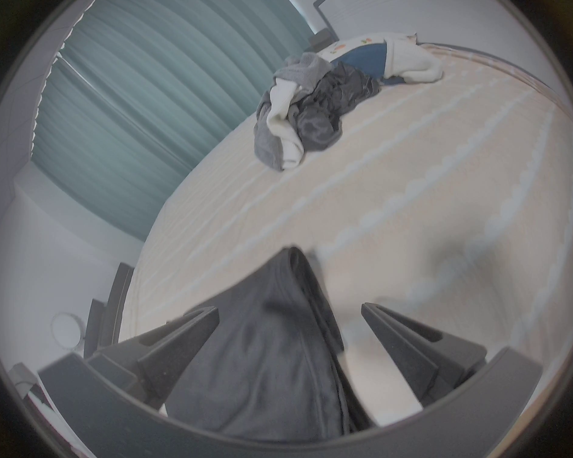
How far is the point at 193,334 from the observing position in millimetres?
62

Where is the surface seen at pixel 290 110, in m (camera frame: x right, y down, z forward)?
(0.006, -0.192, 0.218)

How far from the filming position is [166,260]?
424 millimetres

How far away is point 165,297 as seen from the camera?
309mm

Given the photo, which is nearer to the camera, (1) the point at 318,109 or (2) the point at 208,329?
(2) the point at 208,329

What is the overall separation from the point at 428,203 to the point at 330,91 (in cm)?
27.0

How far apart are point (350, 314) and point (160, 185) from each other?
2083mm

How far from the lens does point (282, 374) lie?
3.90 inches

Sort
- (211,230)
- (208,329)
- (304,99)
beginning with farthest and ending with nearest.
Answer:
(211,230) → (304,99) → (208,329)

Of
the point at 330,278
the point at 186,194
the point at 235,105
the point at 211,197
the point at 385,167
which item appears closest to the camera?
the point at 330,278

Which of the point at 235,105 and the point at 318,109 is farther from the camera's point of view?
the point at 235,105

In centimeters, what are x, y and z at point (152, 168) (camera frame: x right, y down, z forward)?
(-142.9, -64.5, 129.5)

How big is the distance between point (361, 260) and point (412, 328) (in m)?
0.075

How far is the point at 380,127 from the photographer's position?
0.618ft

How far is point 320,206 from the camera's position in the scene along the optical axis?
0.179 m

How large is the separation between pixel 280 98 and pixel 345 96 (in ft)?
0.473

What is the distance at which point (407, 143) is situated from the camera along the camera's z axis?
149 millimetres

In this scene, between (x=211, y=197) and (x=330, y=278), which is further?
(x=211, y=197)

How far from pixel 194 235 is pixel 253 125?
1.910 ft

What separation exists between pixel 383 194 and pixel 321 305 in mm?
121

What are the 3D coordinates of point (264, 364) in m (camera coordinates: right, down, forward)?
(-0.019, 0.118, 0.110)

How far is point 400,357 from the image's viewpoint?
48 millimetres

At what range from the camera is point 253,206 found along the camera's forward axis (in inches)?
10.27
